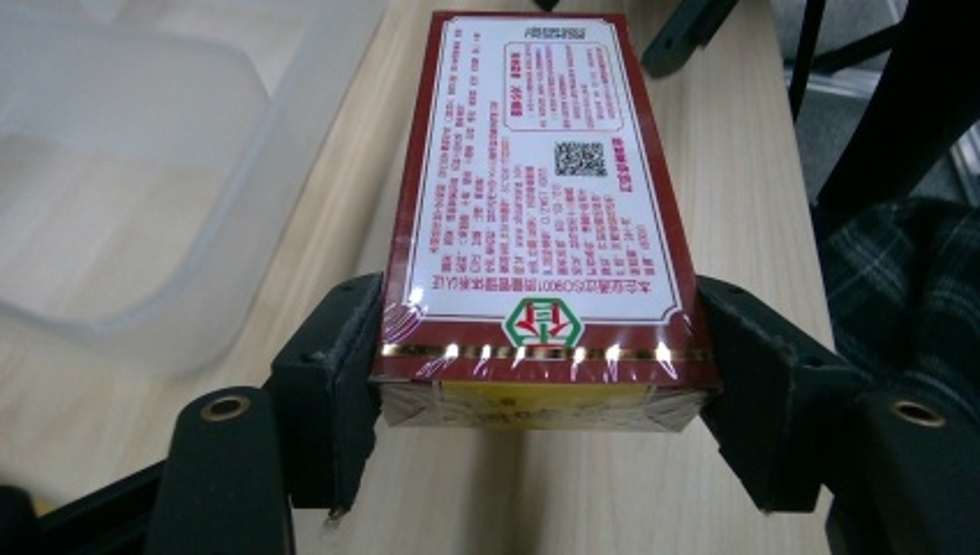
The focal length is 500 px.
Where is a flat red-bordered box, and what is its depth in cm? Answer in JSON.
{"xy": [537, 188], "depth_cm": 9.0}
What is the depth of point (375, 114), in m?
0.221
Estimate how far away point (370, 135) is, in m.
0.215
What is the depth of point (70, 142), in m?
0.202
